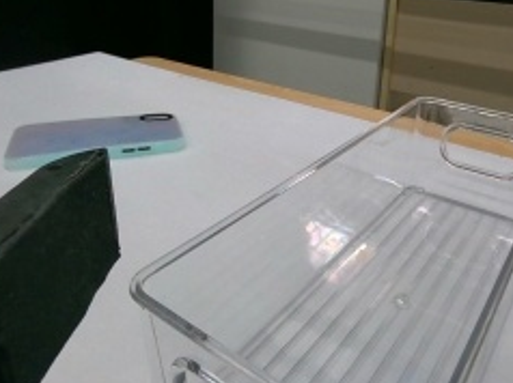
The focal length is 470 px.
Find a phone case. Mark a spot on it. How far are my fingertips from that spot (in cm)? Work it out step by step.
Where the fingertips would meet: pixel (322, 164), depth: about 11.2 cm
Phone case: pixel (139, 134), depth: about 41.9 cm
Forward = object depth - fingertip depth = 41.9 - 11.2 = 30.7 cm
Right of the fingertips: about -14.0 cm
Down from the fingertips: about -0.9 cm
Straight-line distance = sqrt(forward^2 + right^2 + down^2) = sqrt(30.7^2 + (-14.0)^2 + (-0.9)^2) = 33.8 cm
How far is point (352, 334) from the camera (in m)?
0.221
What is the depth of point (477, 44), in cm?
137.8
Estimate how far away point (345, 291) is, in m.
0.248
